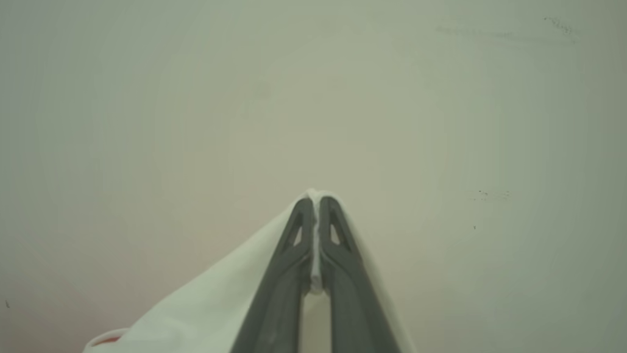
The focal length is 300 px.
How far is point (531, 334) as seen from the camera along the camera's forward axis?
0.720 ft

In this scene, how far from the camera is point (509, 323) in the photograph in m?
0.224

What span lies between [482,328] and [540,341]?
46 mm

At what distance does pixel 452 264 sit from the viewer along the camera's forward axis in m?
0.262

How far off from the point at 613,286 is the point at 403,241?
0.589ft

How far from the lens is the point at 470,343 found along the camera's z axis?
0.238m

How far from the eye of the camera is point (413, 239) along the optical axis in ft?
0.944

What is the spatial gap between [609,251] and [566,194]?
0.194 ft

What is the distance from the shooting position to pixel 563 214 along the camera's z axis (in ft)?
0.816

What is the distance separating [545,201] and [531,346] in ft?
0.414

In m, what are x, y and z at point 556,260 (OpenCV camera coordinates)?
(0.208, 0.071, 0.235)

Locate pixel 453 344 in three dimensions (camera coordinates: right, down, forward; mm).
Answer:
(122, 147, 243)

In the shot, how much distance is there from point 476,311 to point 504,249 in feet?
0.196

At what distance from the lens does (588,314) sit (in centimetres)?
21.7

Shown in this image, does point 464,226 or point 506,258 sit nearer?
point 506,258

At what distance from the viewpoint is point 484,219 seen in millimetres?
265

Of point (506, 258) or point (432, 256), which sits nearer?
point (506, 258)

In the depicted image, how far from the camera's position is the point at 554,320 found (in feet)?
0.717

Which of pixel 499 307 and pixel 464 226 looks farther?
pixel 464 226

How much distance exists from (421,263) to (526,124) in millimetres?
161

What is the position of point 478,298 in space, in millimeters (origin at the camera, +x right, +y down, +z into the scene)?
(140, 103, 237)
